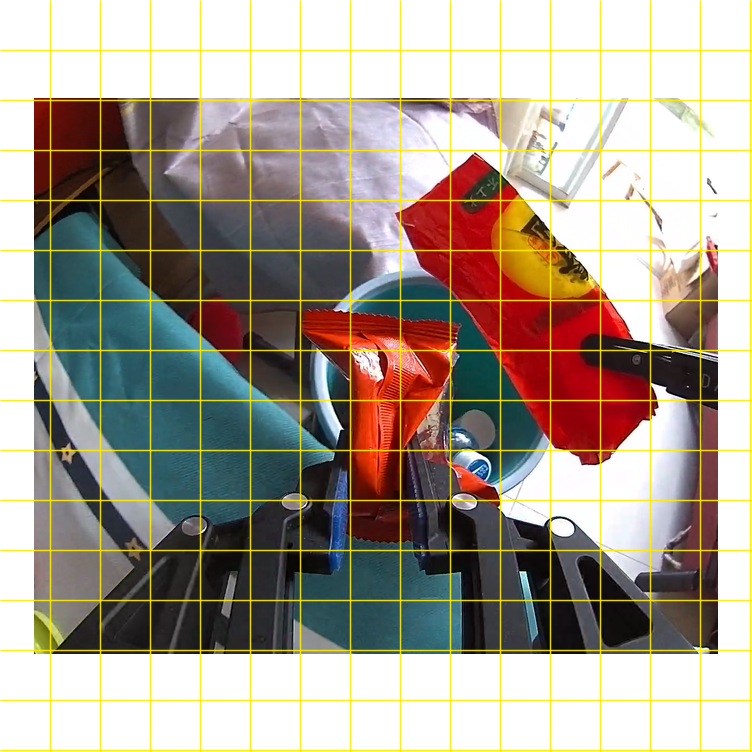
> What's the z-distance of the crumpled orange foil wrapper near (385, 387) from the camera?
10.5 centimeters
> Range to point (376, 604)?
15.5 centimeters
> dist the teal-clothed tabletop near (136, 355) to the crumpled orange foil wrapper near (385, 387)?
20.0 centimeters
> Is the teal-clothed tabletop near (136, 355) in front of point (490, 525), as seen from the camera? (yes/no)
no
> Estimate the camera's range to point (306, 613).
14.8 centimeters
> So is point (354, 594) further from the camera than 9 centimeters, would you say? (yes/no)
yes
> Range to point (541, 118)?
100.2 centimeters
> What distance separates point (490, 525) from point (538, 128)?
174.5 centimeters
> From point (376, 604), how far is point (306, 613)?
4.1 centimeters
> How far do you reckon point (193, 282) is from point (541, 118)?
157.1 centimeters
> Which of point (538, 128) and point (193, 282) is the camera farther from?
point (538, 128)
